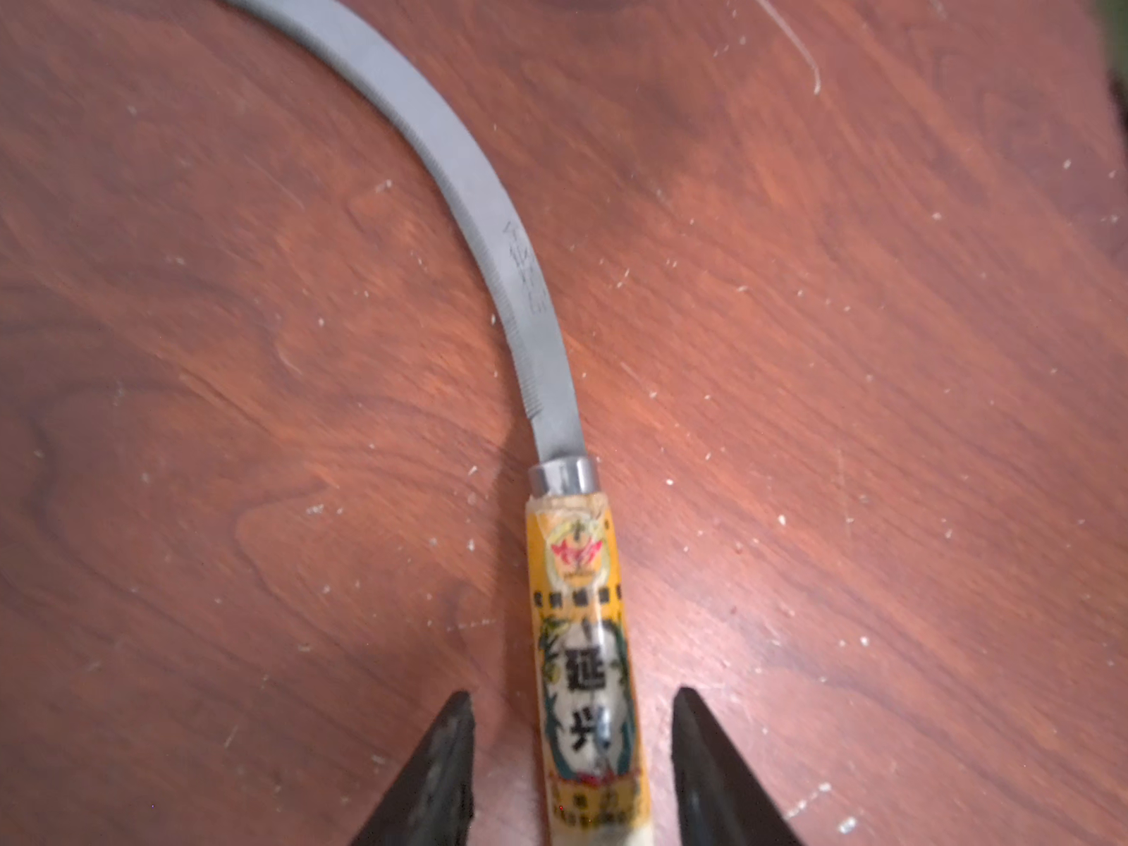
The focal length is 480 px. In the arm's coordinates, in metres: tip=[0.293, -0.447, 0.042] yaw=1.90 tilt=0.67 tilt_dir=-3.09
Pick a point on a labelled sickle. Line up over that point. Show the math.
Labelled sickle: pixel (519, 294)
Going straight down, the gripper lands at: (576, 703)
Offset right in the image ~ -0.011 m
Offset up in the image ~ 0.088 m
Image right, in the arm's axes = (cos(yaw), sin(yaw)) = (cos(1.90), sin(1.90)) = (-0.323, 0.946)
Image up, in the arm's axes = (-sin(yaw), cos(yaw)) = (-0.946, -0.323)
Move = offset right * image right + offset up * image up = -0.011 * (-0.323, 0.946) + 0.088 * (-0.946, -0.323) = (-0.080, -0.039) m
Target = tip + move = (0.293, -0.447) + (-0.080, -0.039) = (0.213, -0.486) m
Distance to move = sqrt((-0.080)**2 + (-0.039)**2) = 0.089 m
Lined up before moving (within 0.02 m)? 0.089 >= 0.02, so no
